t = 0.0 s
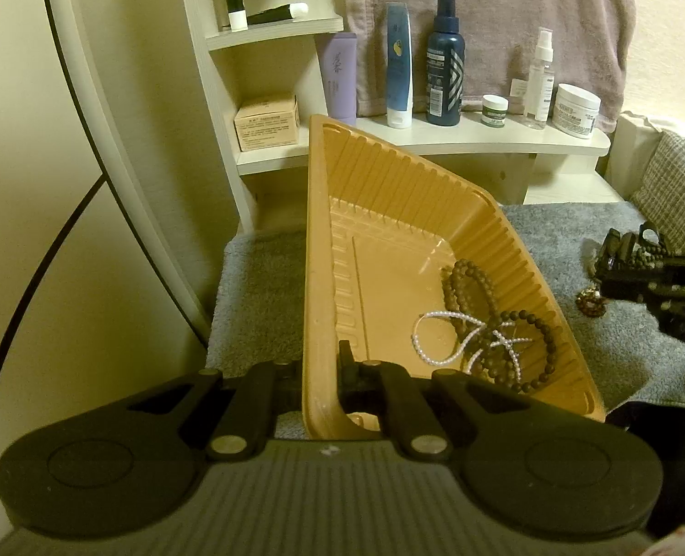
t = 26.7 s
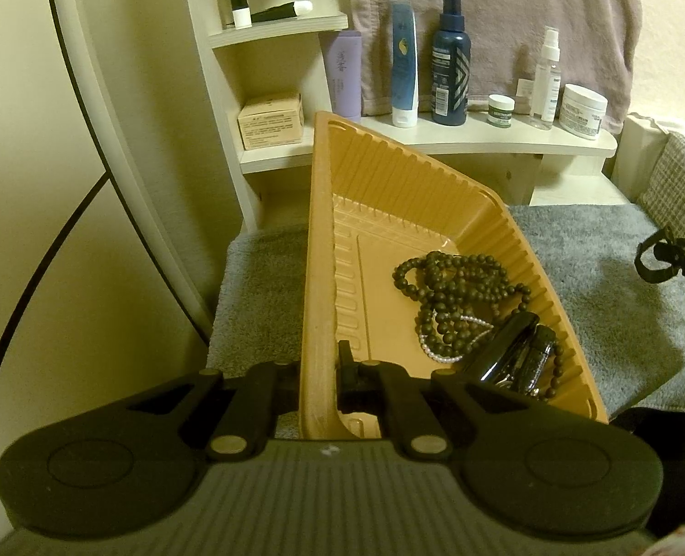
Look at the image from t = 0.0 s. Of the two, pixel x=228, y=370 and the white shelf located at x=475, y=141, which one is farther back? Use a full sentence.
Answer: Between pixel x=228, y=370 and the white shelf located at x=475, y=141, the greater distance from the camera belongs to the white shelf located at x=475, y=141.
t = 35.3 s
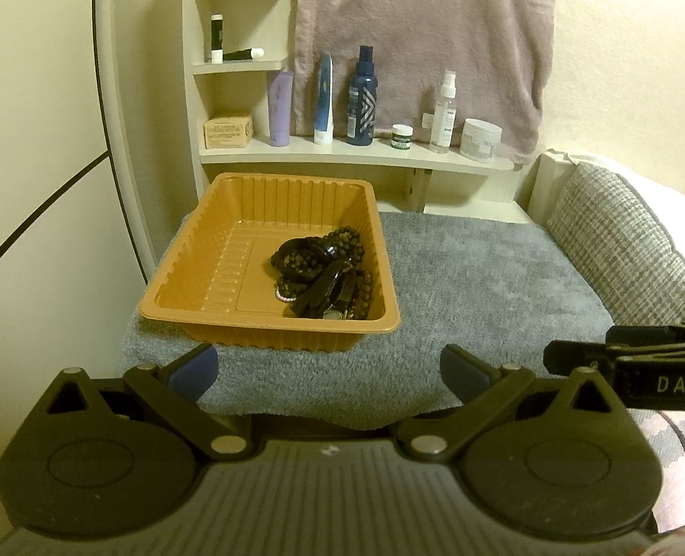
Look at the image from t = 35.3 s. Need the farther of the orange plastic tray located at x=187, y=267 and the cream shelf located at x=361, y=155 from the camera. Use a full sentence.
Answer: Given the orange plastic tray located at x=187, y=267 and the cream shelf located at x=361, y=155, the farther one from the lens is the cream shelf.
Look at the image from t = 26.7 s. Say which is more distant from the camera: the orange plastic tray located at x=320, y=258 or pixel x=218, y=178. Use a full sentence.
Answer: Of the orange plastic tray located at x=320, y=258 and pixel x=218, y=178, the one with the larger depth is pixel x=218, y=178.
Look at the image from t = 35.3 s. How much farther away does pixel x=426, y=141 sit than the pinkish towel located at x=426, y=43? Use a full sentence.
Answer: Pixel x=426, y=141 sits deeper in the scene than the pinkish towel located at x=426, y=43, by 0.105 metres.
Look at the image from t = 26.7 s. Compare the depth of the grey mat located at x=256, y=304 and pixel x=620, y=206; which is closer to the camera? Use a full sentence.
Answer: Between the grey mat located at x=256, y=304 and pixel x=620, y=206, the one closer to the camera is the grey mat located at x=256, y=304.
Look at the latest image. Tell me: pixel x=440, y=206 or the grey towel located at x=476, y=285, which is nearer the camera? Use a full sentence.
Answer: The nearer to the camera, of pixel x=440, y=206 and the grey towel located at x=476, y=285, is the grey towel located at x=476, y=285.
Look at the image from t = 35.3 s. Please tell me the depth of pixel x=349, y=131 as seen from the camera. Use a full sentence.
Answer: The distance between the lens and pixel x=349, y=131 is 0.471 metres.
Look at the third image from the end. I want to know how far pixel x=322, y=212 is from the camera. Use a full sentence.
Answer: Measured from the camera, pixel x=322, y=212 is 0.174 metres away.
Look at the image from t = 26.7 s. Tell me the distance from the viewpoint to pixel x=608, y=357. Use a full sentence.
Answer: The depth of pixel x=608, y=357 is 0.235 metres.
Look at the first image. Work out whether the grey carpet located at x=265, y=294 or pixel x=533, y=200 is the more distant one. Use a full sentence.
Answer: Checking the grey carpet located at x=265, y=294 against pixel x=533, y=200, the farther from the camera turns out to be pixel x=533, y=200.
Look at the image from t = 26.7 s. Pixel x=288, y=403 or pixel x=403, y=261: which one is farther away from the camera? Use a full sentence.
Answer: Comparing pixel x=288, y=403 with pixel x=403, y=261, the object at greater depth is pixel x=403, y=261.
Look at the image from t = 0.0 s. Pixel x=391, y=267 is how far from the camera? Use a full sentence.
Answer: Pixel x=391, y=267 lies at roughly 0.276 metres from the camera.
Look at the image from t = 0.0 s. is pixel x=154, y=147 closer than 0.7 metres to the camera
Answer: yes
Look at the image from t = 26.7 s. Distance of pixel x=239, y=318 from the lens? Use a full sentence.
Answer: The distance from the camera to pixel x=239, y=318 is 0.297 metres.
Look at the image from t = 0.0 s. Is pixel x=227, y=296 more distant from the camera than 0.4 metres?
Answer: no
